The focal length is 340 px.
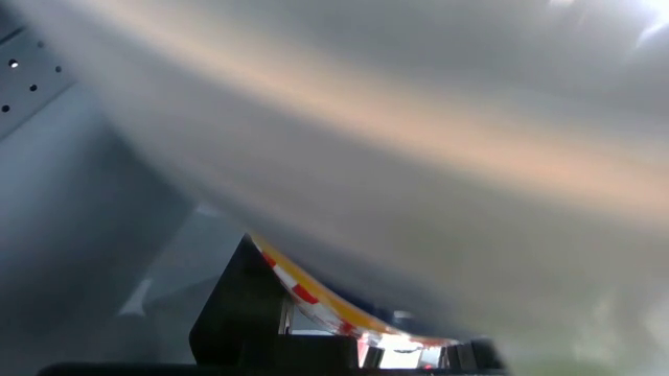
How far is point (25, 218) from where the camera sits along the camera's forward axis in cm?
21.9

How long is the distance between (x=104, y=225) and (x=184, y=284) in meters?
0.07

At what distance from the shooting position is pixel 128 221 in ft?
0.76

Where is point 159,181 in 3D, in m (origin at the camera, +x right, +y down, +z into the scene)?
(-0.130, -0.009, 0.253)

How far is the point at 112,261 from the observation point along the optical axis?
217 mm

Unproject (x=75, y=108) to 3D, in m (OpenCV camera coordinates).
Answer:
(-0.205, -0.067, 0.268)

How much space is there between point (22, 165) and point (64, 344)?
133 millimetres

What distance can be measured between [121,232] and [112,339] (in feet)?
0.23

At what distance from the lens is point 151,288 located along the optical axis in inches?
8.37

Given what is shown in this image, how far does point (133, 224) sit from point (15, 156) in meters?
0.10

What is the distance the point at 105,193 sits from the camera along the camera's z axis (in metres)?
0.24

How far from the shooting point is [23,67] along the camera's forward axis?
24.6 cm

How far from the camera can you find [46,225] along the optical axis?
219 millimetres

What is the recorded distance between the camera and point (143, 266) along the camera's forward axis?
0.718ft

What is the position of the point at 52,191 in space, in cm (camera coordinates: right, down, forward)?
(-19.3, -0.1, 23.2)

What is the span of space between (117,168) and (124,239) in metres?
0.06

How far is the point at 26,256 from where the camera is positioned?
0.681 ft

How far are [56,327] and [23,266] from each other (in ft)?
0.15
